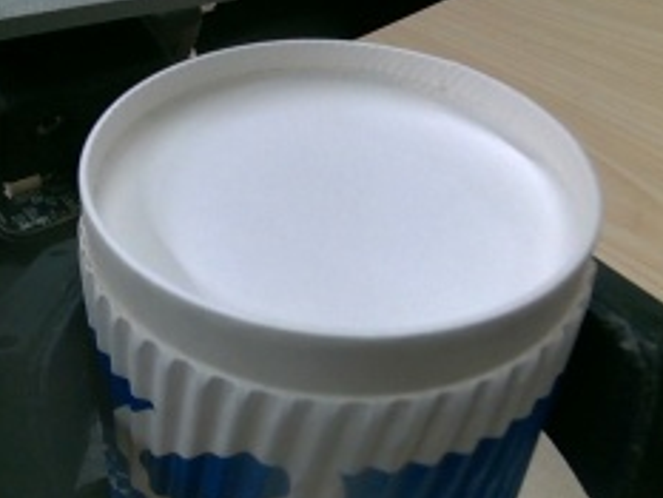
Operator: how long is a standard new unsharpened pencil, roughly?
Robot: It's about 19 cm (7.5 inches) long.
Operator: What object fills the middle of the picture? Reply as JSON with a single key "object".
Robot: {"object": "upside-down paper cup"}
Operator: Which is nearer in depth, the spot at pixel (x=490, y=297) or the spot at pixel (x=419, y=98)? Answer in JSON.
Robot: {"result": "spot at pixel (x=490, y=297)"}
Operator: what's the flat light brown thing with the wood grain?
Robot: It looks like a wooden tabletop or board.
Operator: What depth would a depth sensor at the camera report for the spot at pixel (x=112, y=229), in meters? Answer in JSON.
Robot: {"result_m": 0.065}
Operator: If I'm looking through this camera, how far away is the cup at (x=334, y=223), in meters? Answer in JSON.
Robot: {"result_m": 0.071}
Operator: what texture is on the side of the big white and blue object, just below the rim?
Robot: It has corrugated, slightly slanted ridges running down the side.
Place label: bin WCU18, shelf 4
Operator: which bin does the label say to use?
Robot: Bin WCU18
